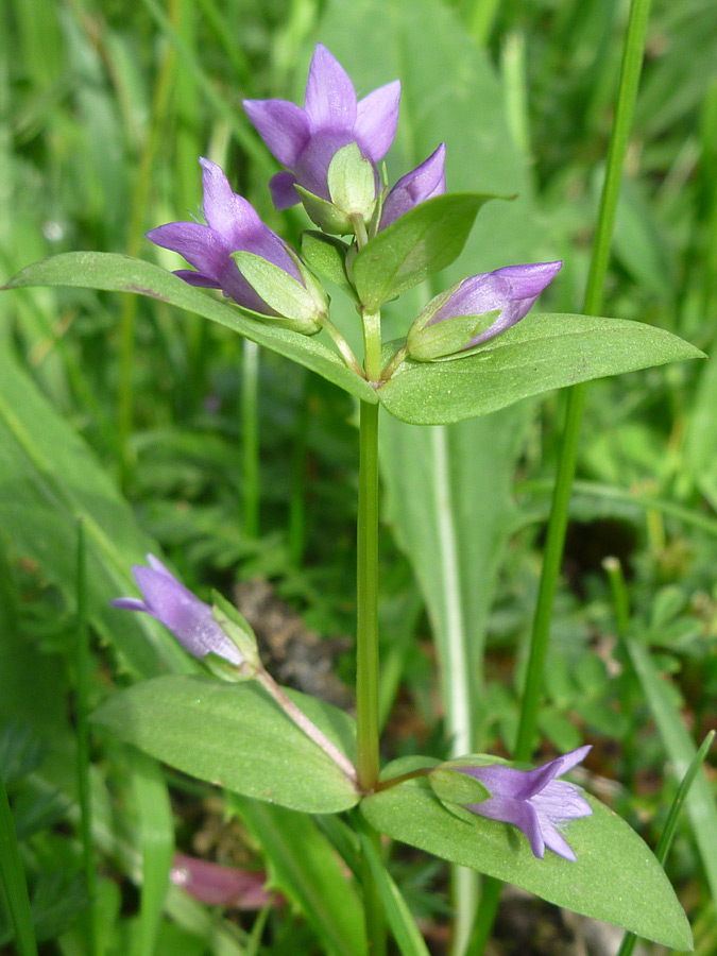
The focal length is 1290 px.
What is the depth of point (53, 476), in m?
0.18
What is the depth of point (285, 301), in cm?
11.9
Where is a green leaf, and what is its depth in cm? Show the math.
Position in the image: (556, 880)
Opposite edges: (364, 800), (680, 908)
Span in pixels = √((680 - 364)² + (908 - 800)²) = 334 px
True span ≈ 3.2 cm
Depth = focal length × true span / span in pixels = 1290 × 3.2 / 334 = 12.4 cm
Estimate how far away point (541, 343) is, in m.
0.12
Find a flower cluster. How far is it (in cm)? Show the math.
Position in the image: (336, 206)
Opposite edges: (202, 161), (524, 314)
Span in pixels = √((524 - 202)² + (314 - 161)²) = 357 px
True span ≈ 3.3 cm
Depth = focal length × true span / span in pixels = 1290 × 3.3 / 357 = 11.9 cm
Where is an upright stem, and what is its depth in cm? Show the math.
Position in the image: (365, 602)
Opposite edges: (365, 402), (365, 790)
Span in pixels = 790 - 402 = 388 px
True span ≈ 3.8 cm
Depth = focal length × true span / span in pixels = 1290 × 3.8 / 388 = 12.6 cm
